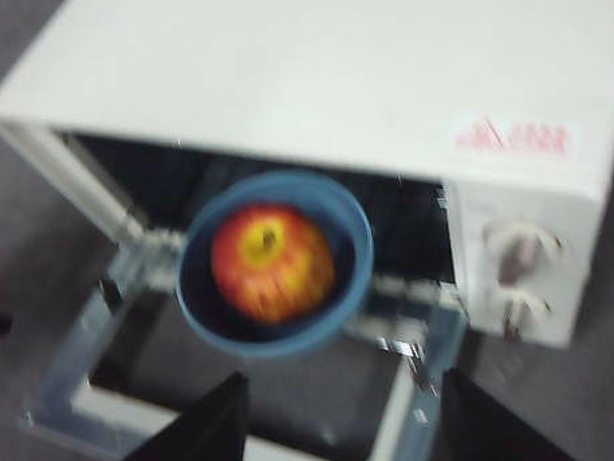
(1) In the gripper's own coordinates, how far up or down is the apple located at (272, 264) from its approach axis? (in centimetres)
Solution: 6.4 cm down
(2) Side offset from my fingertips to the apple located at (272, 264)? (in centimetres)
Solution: 4.0 cm left
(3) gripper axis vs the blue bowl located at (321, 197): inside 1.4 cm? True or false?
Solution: false
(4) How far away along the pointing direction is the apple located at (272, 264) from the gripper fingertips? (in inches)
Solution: 8.6 in
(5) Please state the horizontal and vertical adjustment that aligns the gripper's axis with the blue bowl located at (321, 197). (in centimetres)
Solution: 1.3 cm left / 3.3 cm down
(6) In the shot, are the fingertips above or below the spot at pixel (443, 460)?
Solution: above
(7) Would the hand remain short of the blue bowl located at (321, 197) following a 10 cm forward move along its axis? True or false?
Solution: true
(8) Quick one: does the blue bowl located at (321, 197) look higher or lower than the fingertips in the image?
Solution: higher
